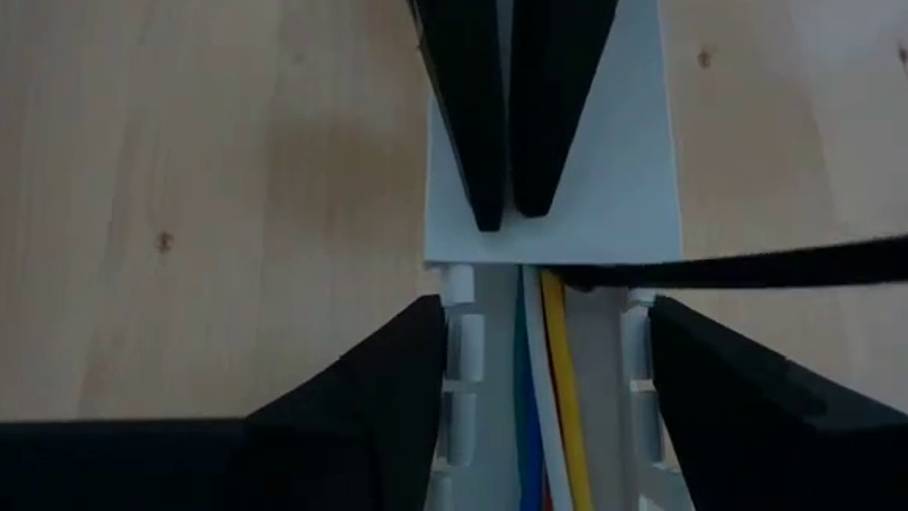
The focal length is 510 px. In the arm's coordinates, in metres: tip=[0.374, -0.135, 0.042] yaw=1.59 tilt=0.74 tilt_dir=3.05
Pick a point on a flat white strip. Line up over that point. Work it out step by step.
Flat white strip: at (592, 181)
Going straight down, the gripper lands at: (531, 329)
Error right in the image ≈ 0.006 m
Error up in the image ≈ 0.021 m
Image right, in the arm's axes = (cos(yaw), sin(yaw)) = (cos(1.59), sin(1.59)) = (-0.019, 1.000)
Image up, in the arm's axes = (-sin(yaw), cos(yaw)) = (-1.000, -0.019)
Move = error right × image right + error up × image up = 0.006 × (-0.019, 1.000) + 0.021 × (-1.000, -0.019) = (-0.021, 0.006) m
Goal = tip + move = (0.374, -0.135) + (-0.021, 0.006) = (0.353, -0.129) m
Length of the move = √((-0.021)² + 0.006²) = 0.022 m
Lined up already (within 0.02 m)? 0.022 ≥ 0.02, so no
